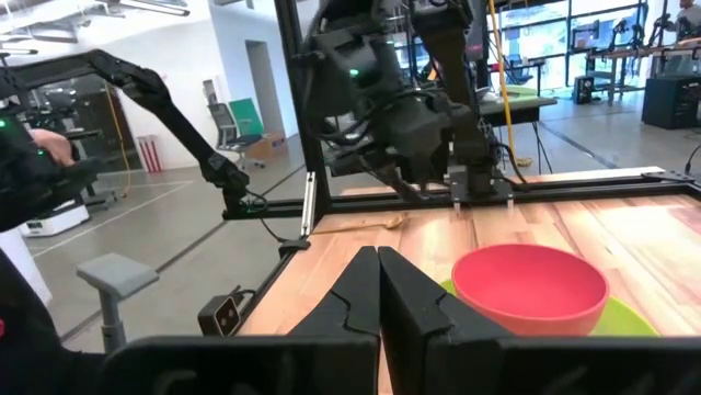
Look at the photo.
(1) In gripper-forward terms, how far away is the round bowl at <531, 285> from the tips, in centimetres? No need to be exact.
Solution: Something like 27 cm.
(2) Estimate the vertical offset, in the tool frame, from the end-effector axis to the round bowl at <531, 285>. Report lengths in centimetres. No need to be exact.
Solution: Just 19 cm down.
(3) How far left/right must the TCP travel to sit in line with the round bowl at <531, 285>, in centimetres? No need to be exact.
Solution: Maybe 21 cm to the right.
